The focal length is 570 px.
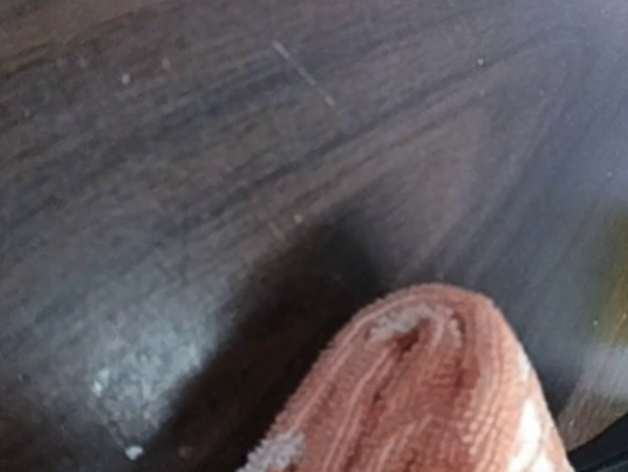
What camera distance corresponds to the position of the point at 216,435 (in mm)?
77

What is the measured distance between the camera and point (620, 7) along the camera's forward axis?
19.8 cm

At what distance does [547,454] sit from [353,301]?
0.044m

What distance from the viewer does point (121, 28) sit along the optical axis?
0.197ft

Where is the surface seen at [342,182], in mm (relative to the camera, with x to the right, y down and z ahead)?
(4, -8, 90)

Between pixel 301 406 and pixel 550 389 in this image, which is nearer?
pixel 301 406

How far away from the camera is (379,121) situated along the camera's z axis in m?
0.095

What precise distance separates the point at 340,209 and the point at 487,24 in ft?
0.203

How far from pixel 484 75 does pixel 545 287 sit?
0.240ft

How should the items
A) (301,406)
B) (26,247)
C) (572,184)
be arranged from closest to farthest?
(26,247) → (301,406) → (572,184)

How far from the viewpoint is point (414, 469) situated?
0.072 m

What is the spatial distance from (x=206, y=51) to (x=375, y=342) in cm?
4.9

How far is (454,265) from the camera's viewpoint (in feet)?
0.389

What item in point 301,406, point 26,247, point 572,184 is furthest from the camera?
point 572,184

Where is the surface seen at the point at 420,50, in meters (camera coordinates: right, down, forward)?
(0.019, -0.035, 0.101)

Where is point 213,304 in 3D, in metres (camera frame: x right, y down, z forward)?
(-0.013, 0.009, 0.075)

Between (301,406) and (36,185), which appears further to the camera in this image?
(301,406)

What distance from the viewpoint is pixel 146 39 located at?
63 mm

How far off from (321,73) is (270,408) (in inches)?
2.00

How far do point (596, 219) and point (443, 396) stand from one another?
0.147 m

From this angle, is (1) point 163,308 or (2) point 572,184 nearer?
(1) point 163,308

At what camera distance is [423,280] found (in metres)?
0.110

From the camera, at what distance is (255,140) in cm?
7.7
